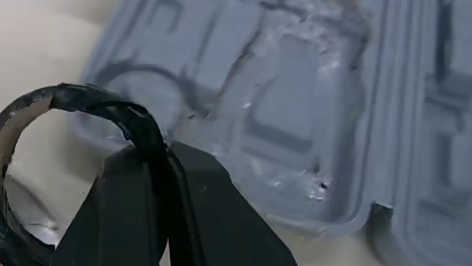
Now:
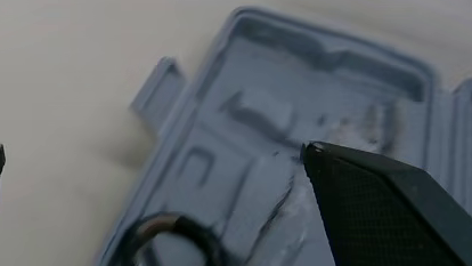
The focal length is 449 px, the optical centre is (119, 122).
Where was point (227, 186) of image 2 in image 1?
[196, 32]
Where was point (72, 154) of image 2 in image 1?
[34, 11]
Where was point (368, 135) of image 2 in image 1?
out of view
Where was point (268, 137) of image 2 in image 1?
out of view
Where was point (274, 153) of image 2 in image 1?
out of view
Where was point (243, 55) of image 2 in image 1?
out of view
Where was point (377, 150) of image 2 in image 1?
out of view
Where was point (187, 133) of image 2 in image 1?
out of view
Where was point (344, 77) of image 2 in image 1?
out of view
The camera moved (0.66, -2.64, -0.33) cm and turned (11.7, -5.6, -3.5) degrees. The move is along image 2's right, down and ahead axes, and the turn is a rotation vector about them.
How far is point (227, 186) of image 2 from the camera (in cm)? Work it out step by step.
Match in image 1: (196, 32)
Lens distortion: small
Without the rotation = (196, 32) rotated by (-11.7, 5.6, 3.5) degrees = (243, 130)
Parallax in y = 130 − 186 = -56 px
Pixels from centre = 130 − 122 = 8 px
Depth = (focal length × move down − pixels from centre × move ahead) / parallax = (449 × (-2.64) − 8 × (-0.33)) / (-56) = (-1185.36 − (-2.64)) / (-56) = -1182.72 / (-56) = 21.1 cm
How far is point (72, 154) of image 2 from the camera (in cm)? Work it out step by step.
Match in image 1: (34, 11)
Lens distortion: small
Without the rotation = (34, 11) rotated by (-11.7, 5.6, 3.5) degrees = (85, 102)
Parallax in y = 102 − 154 = -52 px
Pixels from centre = 102 − 122 = -20 px
Depth = (focal length × move down − pixels from centre × move ahead) / parallax = (449 × (-2.64) − (-20) × (-0.33)) / (-52) = (-1185.36 − 6.6) / (-52) = -1191.96 / (-52) = 22.9 cm
